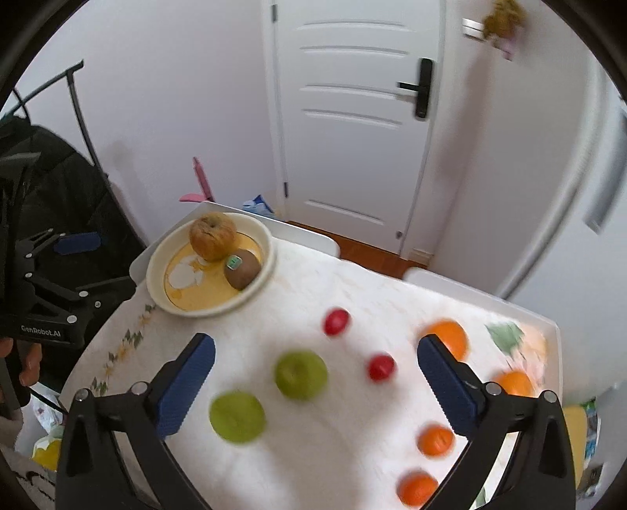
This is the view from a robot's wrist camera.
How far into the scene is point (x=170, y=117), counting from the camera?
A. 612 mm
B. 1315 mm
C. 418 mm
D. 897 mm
A
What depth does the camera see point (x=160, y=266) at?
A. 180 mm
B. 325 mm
B
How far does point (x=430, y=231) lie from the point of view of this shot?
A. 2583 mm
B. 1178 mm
B
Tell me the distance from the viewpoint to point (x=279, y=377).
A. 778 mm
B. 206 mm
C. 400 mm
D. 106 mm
B
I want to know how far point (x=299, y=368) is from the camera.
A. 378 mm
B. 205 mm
B
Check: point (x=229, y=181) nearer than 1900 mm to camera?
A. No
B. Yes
B
